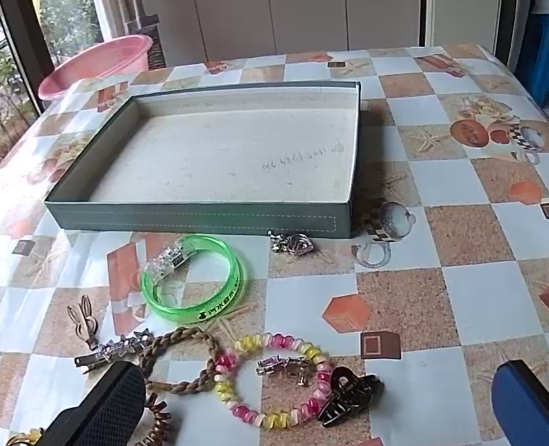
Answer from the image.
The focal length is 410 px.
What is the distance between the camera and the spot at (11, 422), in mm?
234

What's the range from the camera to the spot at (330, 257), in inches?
12

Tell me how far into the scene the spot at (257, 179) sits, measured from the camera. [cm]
38

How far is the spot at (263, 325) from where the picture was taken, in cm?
27

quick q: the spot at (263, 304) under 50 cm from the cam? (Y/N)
Y.

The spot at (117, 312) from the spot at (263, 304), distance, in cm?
12

